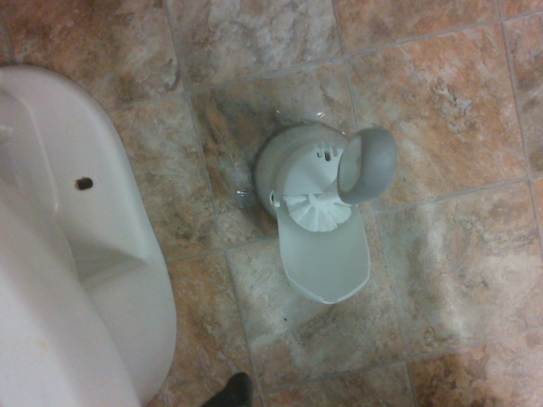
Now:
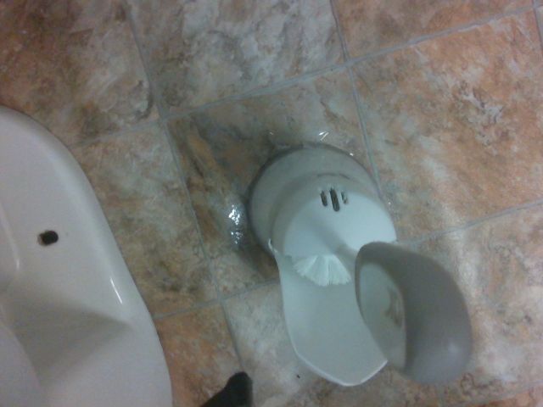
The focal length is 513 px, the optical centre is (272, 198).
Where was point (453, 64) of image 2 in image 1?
[432, 63]
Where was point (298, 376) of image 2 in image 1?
[285, 319]
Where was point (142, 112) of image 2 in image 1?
[170, 85]
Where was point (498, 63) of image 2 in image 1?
[469, 64]
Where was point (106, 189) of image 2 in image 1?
[135, 148]
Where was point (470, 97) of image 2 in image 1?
[444, 92]
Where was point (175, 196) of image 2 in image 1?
[192, 158]
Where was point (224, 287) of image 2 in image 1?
[228, 239]
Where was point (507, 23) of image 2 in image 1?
[478, 32]
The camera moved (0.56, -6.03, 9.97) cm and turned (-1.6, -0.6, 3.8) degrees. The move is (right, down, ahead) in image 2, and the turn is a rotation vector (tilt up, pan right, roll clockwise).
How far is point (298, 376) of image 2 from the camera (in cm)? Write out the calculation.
Same point in image 1: (285, 319)
Lens distortion: small
Corrected for the turn = (285, 319) rotated by (1.6, 0.6, -3.8) degrees = (298, 303)
Shift in y = 303 − 376 = -73 px
Pixels from centre = 303 − 198 = 105 px
Depth = (focal length × move down − pixels from centre × move ahead) / shift = (513 × (-6.03) − 105 × 9.97) / (-73) = (-3093.39 − 1046.85) / (-73) = -4140.24 / (-73) = 56.7 cm
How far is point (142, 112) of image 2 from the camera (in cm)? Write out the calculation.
Same point in image 1: (170, 85)
Lens distortion: small
Corrected for the turn = (170, 85) rotated by (1.6, 0.6, -3.8) degrees = (167, 77)
Shift in y = 77 − 112 = -35 px
Pixels from centre = 77 − 198 = -121 px
Depth = (focal length × move down − pixels from centre × move ahead) / shift = (513 × (-6.03) − (-121) × 9.97) / (-35) = (-3093.39 − (-1206.37)) / (-35) = -1887.02 / (-35) = 53.9 cm
